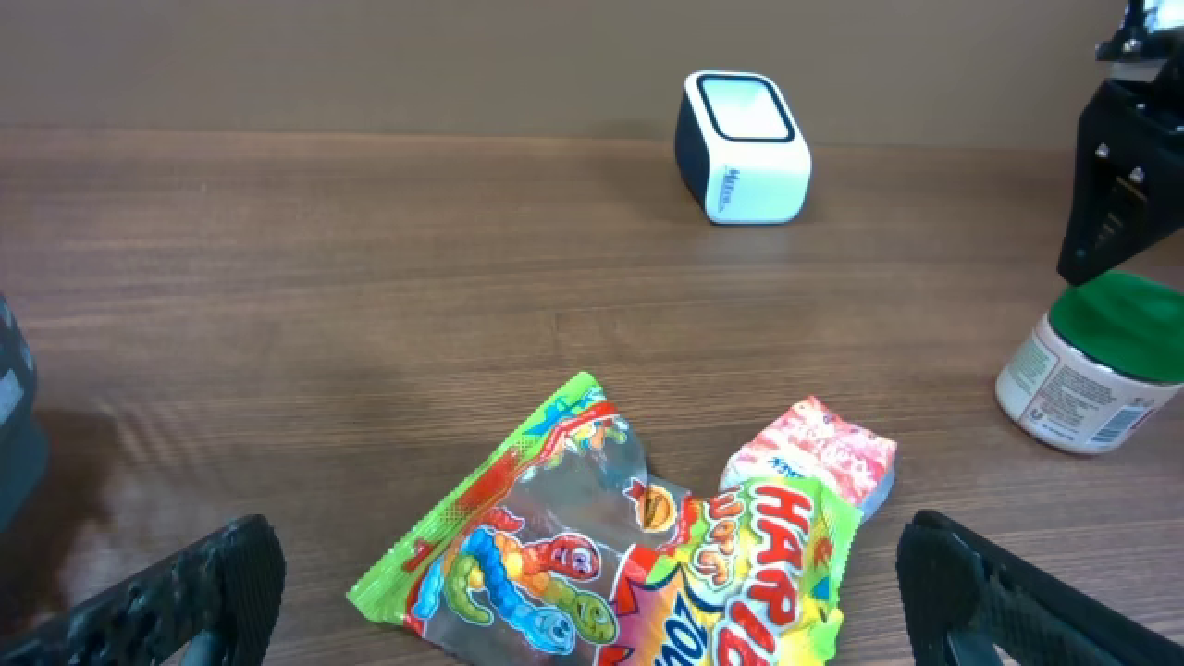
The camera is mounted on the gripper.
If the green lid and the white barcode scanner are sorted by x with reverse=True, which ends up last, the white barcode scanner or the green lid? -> The white barcode scanner.
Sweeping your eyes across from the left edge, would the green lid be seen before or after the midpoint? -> After.
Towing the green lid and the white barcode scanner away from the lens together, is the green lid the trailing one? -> Yes.
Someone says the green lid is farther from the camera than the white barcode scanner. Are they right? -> No.
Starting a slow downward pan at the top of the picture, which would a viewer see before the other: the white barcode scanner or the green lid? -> The white barcode scanner.
